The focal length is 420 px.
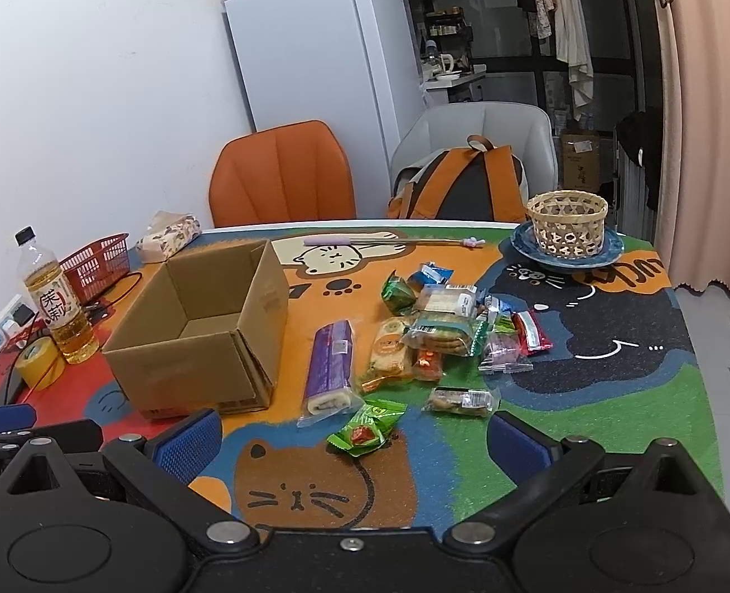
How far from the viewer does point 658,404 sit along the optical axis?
30.2 centimetres

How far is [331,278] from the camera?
61.5 cm

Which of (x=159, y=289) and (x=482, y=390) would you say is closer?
(x=482, y=390)

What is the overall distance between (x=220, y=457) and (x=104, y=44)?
3.758 feet

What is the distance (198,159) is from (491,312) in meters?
1.150

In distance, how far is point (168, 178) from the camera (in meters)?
1.133

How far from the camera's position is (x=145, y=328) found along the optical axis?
444 mm

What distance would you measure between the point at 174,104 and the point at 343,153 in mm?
567

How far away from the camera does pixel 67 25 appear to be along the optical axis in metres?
0.708

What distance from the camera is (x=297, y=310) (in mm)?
554

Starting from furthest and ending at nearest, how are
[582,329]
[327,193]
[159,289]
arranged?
1. [327,193]
2. [159,289]
3. [582,329]

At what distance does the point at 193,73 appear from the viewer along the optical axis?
1.153 m

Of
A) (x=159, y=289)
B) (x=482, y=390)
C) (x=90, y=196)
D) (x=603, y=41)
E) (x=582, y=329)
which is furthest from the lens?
(x=603, y=41)

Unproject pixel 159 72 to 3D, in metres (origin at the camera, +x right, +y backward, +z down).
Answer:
(-0.621, -1.030, -0.694)

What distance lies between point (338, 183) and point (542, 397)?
106.2 centimetres

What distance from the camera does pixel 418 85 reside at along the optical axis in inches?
60.06

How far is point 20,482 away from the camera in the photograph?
0.058m

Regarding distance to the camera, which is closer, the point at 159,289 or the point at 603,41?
the point at 159,289

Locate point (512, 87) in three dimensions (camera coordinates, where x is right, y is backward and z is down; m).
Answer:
(1.180, -2.882, -1.673)

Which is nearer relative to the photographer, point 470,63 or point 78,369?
point 78,369

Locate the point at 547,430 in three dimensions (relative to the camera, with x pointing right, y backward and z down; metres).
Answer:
(0.154, -0.313, 0.111)

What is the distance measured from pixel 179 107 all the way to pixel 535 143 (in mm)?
1041

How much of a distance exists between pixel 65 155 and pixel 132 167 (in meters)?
0.222
